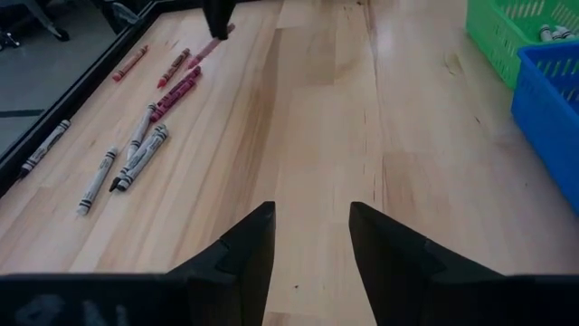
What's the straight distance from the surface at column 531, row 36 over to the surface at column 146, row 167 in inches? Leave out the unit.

17.6

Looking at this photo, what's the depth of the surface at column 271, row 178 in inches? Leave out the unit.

10.3

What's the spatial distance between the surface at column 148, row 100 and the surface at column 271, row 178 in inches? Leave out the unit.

8.6

